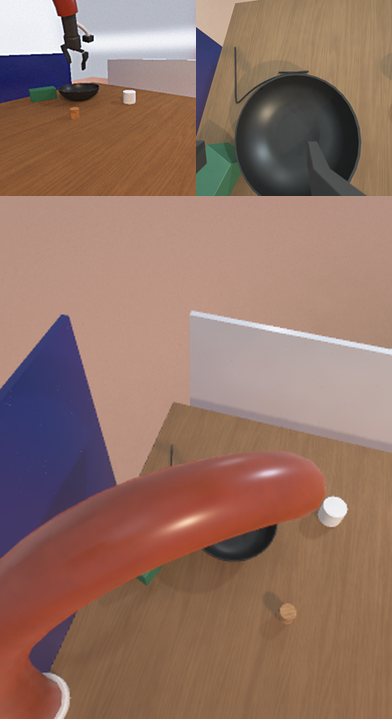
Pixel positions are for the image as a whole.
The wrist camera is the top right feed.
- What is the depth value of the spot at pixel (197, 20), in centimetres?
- ~190.9 centimetres
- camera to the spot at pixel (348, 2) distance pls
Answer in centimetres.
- ~28.0 centimetres
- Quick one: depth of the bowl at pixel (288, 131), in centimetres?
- ~24.9 centimetres
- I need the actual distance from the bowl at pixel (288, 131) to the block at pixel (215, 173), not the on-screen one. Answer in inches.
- ~5.4 inches
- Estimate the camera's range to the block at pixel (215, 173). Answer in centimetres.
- ~21.9 centimetres
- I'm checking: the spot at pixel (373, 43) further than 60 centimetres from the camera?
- no
